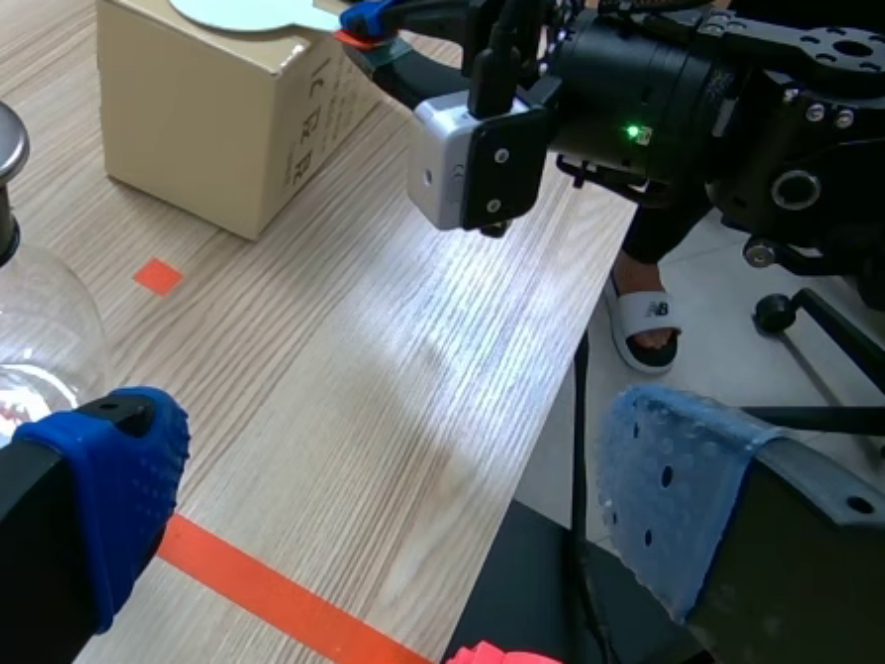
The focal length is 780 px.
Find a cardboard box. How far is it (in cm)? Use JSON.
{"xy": [220, 121], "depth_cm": 37.0}
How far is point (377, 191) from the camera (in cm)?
46.5
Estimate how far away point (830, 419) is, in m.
1.236
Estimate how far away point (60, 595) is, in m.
0.100
